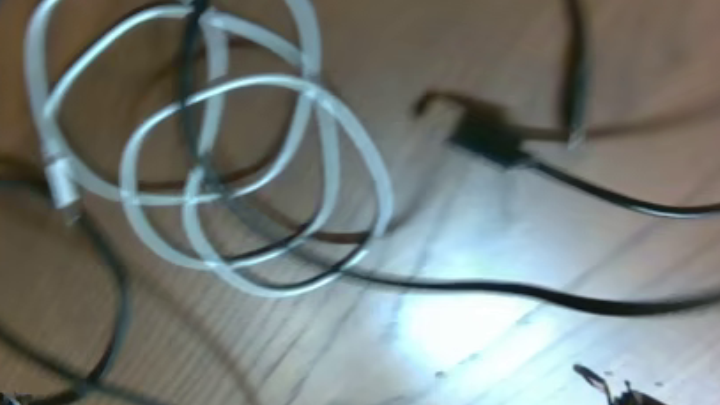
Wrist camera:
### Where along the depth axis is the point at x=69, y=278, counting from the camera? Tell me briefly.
It's about 23.4 cm away.

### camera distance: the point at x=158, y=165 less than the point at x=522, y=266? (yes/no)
Yes

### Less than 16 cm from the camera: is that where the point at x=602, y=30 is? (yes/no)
No

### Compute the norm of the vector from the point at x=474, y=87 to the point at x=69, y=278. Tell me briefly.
Looks like 18.4 cm.

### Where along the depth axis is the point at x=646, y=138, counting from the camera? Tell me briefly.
About 24.5 cm.

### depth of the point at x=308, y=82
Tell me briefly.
Around 21.5 cm.

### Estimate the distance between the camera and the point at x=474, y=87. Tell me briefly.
I'd say 22.7 cm.

